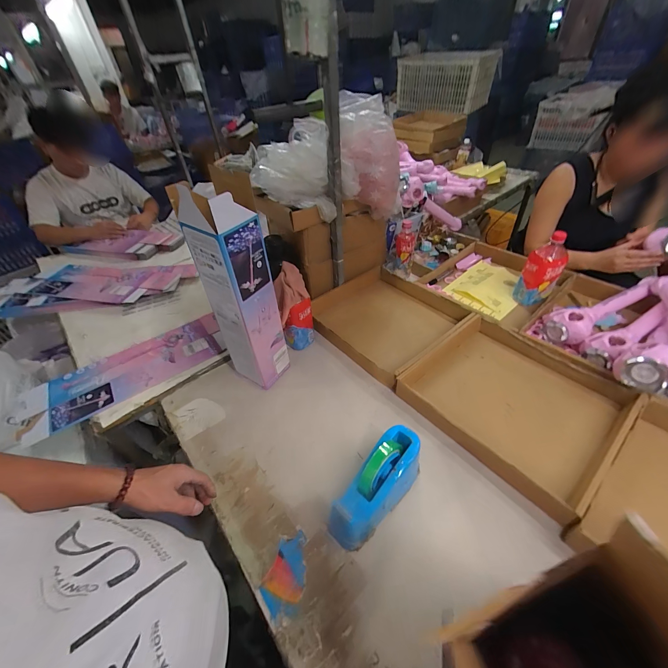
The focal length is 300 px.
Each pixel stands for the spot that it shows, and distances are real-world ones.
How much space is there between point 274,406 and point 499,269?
93.1 centimetres

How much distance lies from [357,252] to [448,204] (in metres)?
0.741

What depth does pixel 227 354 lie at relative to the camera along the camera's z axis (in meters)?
0.847

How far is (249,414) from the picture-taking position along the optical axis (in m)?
0.716

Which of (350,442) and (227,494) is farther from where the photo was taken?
(350,442)

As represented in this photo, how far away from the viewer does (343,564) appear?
0.485 m

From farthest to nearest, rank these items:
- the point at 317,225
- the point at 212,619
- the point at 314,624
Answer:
the point at 317,225, the point at 314,624, the point at 212,619

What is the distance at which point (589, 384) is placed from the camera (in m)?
0.682

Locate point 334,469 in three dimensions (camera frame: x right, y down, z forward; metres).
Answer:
(0.001, 0.272, 0.600)

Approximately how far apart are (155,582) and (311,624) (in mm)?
300

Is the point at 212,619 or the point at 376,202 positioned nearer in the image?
the point at 212,619

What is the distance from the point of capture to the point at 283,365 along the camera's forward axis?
77.0 centimetres

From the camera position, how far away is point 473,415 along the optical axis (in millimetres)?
674

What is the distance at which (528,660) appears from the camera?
0.197 metres

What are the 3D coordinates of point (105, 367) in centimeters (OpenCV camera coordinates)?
(-65.5, 9.6, 85.6)

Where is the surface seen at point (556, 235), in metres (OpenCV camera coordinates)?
(0.608, -0.269, 0.815)

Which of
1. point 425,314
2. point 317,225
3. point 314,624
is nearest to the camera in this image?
point 314,624

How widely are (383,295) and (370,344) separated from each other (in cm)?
19.1

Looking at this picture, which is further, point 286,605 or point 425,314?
point 425,314

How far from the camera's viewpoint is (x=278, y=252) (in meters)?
0.879

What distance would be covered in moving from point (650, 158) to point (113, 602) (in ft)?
4.989

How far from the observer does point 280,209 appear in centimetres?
81.2

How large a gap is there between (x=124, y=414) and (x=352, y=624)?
64.3 cm
